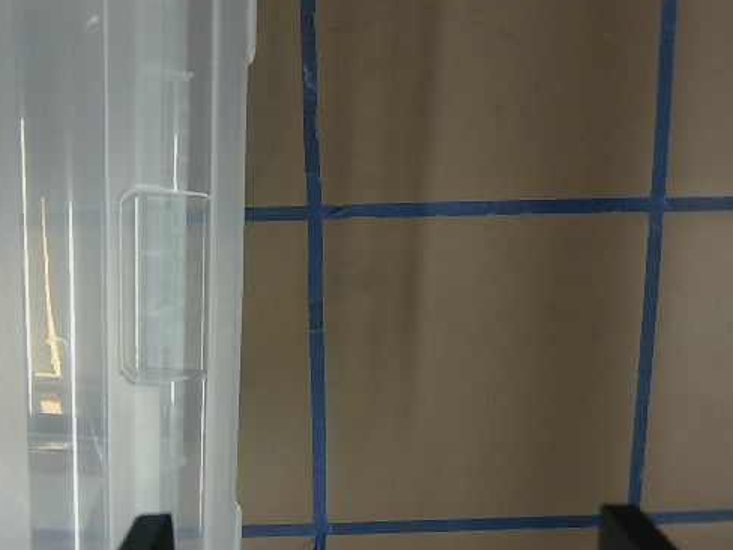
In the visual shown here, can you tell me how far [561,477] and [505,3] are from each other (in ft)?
1.120

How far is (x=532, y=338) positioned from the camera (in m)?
0.510

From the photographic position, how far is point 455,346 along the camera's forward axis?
507 mm

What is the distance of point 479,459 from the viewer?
0.525 m

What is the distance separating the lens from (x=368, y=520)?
0.529 m

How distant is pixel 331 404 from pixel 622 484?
229mm

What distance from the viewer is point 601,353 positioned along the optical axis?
51.6cm

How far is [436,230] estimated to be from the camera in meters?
0.490

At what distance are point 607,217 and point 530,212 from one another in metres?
0.054

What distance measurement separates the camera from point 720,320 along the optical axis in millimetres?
517

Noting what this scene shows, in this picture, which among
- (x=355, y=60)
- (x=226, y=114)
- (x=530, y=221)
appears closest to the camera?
(x=226, y=114)

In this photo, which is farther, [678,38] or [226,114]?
[678,38]

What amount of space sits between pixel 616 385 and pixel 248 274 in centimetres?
28.0

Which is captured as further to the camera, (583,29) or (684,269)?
(684,269)

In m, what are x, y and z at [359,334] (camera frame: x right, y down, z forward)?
(-0.005, 0.042, 0.500)

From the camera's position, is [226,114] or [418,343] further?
[418,343]

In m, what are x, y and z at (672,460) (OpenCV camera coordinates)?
(0.229, 0.139, 0.537)

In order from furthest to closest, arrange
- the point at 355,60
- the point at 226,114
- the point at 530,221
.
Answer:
the point at 530,221 > the point at 355,60 > the point at 226,114

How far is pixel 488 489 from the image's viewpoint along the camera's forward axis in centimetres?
53.1

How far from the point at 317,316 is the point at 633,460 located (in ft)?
0.857

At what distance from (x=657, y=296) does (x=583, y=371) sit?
0.074 metres

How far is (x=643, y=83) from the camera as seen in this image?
0.480 m

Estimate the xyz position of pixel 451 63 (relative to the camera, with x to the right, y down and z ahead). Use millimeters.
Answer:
(56, -141, 469)
